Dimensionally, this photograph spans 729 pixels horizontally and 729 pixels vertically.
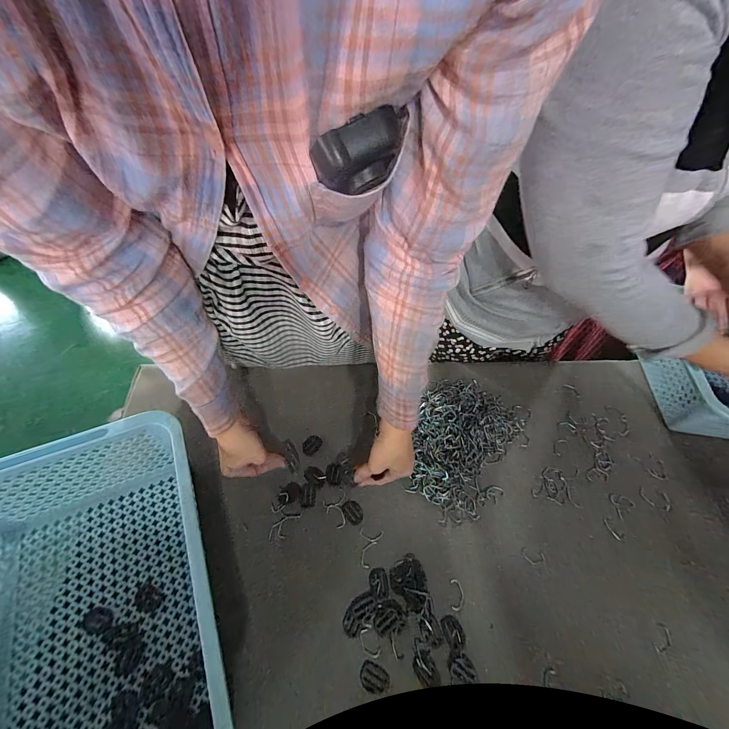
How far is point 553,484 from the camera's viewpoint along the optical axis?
0.532 metres

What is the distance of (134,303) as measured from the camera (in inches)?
11.65

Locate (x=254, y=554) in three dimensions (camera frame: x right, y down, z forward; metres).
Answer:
(-0.152, 0.262, 0.448)

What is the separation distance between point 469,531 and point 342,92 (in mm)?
530

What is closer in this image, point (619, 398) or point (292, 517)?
point (292, 517)

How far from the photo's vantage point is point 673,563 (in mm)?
483

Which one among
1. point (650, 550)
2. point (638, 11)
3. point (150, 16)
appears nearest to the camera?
point (150, 16)

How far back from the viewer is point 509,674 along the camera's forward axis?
39.4cm

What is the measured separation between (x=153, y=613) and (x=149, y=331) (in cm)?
36.0

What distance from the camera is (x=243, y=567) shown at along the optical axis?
0.438 meters

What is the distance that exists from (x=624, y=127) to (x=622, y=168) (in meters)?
0.030

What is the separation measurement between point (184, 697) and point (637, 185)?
26.78 inches

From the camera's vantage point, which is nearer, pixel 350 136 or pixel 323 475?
pixel 350 136

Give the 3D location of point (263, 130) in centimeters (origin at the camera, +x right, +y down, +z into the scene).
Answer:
(-5.5, -12.7, 17.6)

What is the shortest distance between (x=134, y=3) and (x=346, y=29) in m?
0.087

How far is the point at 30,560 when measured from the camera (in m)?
0.429

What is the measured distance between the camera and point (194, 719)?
14.01 inches

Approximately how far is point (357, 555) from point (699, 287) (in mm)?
607

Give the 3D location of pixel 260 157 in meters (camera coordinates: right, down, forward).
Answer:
(-0.060, -0.119, 0.187)

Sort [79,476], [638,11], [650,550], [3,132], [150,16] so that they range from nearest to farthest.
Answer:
1. [150,16]
2. [3,132]
3. [638,11]
4. [79,476]
5. [650,550]

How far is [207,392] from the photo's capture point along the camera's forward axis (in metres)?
0.373

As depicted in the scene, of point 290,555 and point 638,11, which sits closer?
point 638,11

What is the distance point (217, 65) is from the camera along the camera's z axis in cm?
15.6
